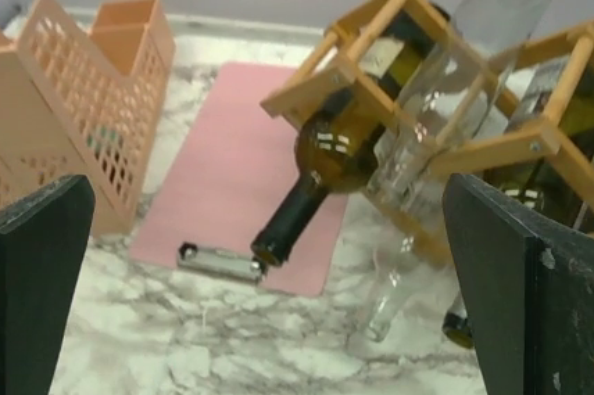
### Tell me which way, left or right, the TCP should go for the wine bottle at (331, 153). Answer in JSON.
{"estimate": "right"}

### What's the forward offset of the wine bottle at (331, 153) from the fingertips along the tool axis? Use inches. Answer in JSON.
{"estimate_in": 8.2}

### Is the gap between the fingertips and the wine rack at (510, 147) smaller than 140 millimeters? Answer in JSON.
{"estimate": false}

